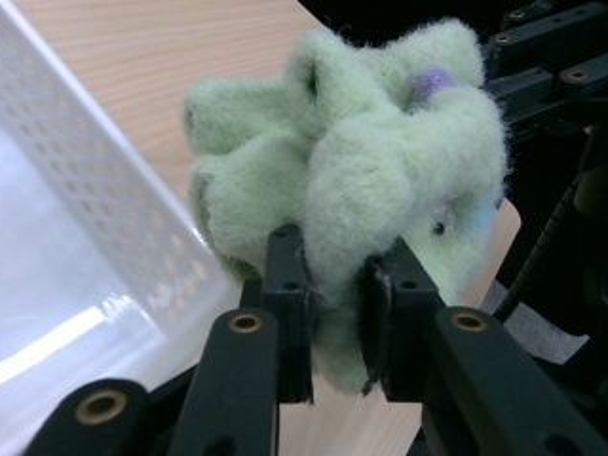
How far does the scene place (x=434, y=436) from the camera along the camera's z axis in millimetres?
61

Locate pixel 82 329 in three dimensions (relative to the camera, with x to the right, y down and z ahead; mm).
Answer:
(-114, 52, 210)

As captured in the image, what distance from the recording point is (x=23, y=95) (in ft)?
0.706

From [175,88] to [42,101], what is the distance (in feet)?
0.485

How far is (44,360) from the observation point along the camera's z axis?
0.639 feet

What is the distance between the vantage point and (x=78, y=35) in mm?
324

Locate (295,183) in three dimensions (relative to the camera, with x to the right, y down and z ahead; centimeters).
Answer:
(-0.2, -1.0, 9.2)

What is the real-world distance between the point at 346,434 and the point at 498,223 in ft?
0.975

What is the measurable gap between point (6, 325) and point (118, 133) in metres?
0.108

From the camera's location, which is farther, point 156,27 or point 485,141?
point 156,27

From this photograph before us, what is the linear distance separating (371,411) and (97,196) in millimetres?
203

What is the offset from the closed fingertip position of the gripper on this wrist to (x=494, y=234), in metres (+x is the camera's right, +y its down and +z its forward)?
(0.188, -0.001, 0.311)

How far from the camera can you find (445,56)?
0.441 feet

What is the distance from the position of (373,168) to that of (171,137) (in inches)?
10.60

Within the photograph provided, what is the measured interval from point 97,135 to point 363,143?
0.159 metres

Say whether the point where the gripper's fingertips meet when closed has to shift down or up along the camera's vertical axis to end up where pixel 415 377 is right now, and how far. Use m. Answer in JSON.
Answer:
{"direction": "down", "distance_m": 0.017}

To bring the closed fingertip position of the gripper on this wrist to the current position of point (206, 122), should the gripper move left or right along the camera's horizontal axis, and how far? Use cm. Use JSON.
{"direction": "left", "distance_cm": 3.3}

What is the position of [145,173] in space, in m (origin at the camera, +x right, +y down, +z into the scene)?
(-0.069, -0.024, 0.178)

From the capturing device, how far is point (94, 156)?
0.197 meters

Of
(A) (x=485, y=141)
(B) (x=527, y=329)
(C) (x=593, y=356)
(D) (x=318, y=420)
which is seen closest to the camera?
(A) (x=485, y=141)

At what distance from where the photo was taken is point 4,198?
0.747 ft

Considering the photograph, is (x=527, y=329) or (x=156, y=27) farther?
(x=527, y=329)

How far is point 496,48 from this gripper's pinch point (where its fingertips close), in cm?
11.5

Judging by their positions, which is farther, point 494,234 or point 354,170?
point 494,234

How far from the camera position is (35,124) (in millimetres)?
221

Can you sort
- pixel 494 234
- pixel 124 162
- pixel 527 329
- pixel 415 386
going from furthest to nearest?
1. pixel 527 329
2. pixel 494 234
3. pixel 124 162
4. pixel 415 386

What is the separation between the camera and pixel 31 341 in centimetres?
19.7
